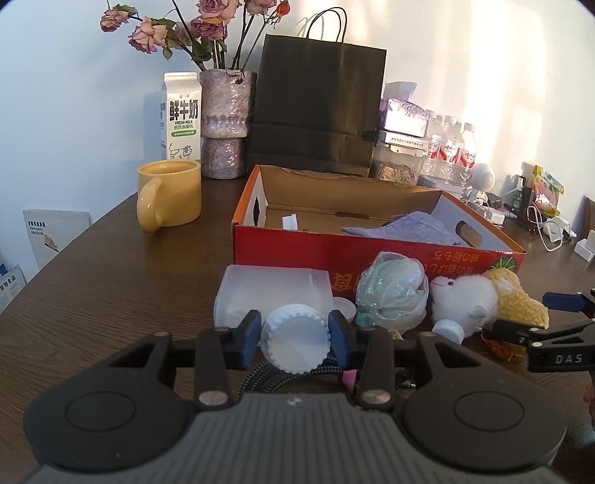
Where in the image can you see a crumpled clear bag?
(390, 290)

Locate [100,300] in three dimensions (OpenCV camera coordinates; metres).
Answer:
(-0.186, 0.050, 0.215)

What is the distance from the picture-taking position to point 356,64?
462 mm

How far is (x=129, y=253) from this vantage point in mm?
289

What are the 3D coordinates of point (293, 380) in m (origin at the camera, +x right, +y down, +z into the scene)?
(-0.001, 0.089, 0.172)

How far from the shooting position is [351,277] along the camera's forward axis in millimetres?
241

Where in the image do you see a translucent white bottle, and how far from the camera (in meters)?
(275,294), 0.193 meters

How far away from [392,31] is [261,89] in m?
0.376

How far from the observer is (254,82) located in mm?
508

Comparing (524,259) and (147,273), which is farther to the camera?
(524,259)

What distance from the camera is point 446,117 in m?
0.583

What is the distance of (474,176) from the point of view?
2.060 ft

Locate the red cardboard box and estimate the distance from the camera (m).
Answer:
(372, 257), 0.230 m

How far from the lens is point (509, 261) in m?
0.245

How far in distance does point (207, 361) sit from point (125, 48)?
2.726 ft

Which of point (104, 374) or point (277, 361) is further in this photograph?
point (277, 361)

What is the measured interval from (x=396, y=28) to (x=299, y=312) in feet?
2.375

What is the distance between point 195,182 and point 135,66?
0.510m

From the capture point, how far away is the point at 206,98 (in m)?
0.483

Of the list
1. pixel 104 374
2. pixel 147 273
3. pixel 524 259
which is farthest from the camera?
pixel 524 259
